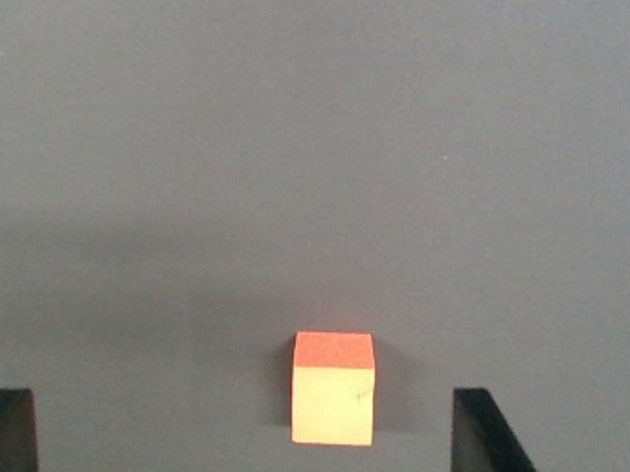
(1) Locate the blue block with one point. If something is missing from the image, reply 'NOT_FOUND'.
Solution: NOT_FOUND
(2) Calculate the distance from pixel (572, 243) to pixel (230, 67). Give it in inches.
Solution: 11.6 inches
